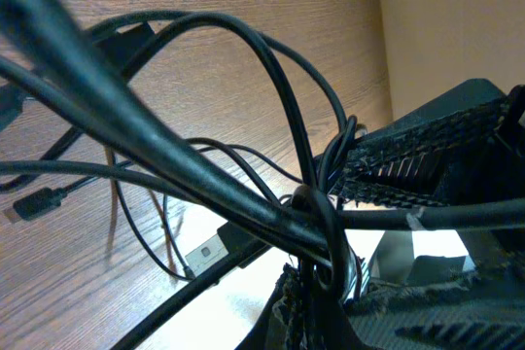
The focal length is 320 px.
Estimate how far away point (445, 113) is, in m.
0.12
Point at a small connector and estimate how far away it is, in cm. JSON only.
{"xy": [32, 207], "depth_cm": 21.8}
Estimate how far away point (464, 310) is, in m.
0.07
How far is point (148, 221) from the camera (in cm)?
29.1
